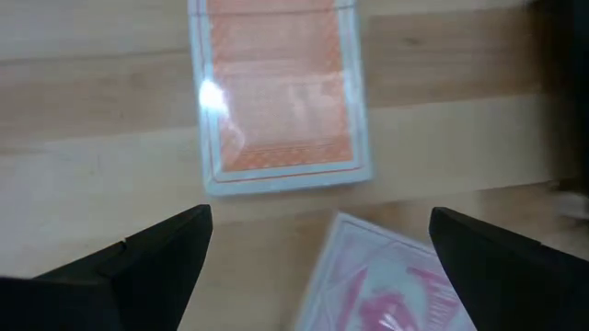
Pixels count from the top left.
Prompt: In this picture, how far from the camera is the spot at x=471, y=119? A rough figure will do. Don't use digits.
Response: Fourteen centimetres

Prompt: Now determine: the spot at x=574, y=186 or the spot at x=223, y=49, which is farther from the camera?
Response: The spot at x=574, y=186

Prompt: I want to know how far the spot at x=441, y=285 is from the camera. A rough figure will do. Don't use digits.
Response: Fourteen centimetres

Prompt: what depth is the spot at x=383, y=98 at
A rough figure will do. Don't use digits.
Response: Fourteen centimetres

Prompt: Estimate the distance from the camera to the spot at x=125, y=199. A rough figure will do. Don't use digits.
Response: Thirteen centimetres

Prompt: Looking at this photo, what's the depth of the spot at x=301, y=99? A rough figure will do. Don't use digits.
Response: Twelve centimetres

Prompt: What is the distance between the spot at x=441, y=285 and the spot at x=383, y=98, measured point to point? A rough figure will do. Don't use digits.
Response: Nine centimetres

